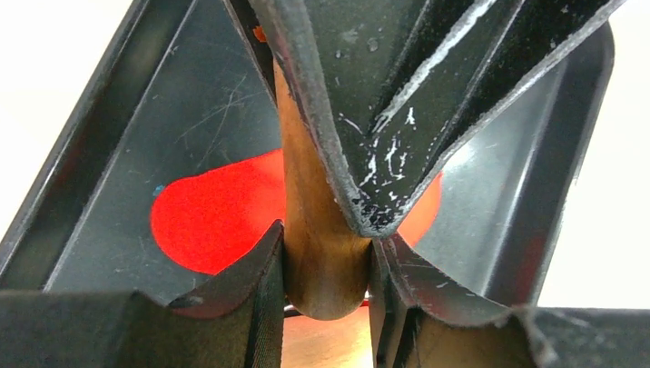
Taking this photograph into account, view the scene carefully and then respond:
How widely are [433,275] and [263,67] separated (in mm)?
63

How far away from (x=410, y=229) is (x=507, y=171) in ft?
0.239

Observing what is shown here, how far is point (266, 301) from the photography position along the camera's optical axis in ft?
0.294

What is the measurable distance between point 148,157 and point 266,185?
5.7cm

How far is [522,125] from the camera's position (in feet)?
0.775

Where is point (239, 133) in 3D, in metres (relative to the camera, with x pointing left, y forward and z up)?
(0.043, 0.198, 0.026)

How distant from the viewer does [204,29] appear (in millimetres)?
196

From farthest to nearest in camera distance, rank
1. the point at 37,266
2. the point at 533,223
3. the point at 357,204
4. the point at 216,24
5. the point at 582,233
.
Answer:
1. the point at 582,233
2. the point at 533,223
3. the point at 216,24
4. the point at 37,266
5. the point at 357,204

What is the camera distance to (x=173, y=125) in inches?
7.55

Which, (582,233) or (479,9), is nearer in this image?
(479,9)

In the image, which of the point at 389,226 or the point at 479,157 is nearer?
the point at 389,226

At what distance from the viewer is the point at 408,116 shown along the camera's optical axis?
0.256 ft

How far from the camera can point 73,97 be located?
0.599ft

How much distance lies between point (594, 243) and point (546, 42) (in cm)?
23.0

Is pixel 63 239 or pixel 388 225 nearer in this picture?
pixel 388 225

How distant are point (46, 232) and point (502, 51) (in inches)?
7.31

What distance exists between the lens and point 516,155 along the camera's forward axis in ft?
0.769

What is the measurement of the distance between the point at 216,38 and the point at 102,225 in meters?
0.106

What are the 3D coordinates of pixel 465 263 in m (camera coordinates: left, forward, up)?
(-0.081, 0.224, -0.046)

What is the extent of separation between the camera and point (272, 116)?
20.2 cm

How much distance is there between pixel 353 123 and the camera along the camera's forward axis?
7.3cm

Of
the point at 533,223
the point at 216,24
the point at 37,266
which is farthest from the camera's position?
the point at 533,223

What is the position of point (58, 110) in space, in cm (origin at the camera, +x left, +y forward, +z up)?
(12.2, 18.1, 3.4)
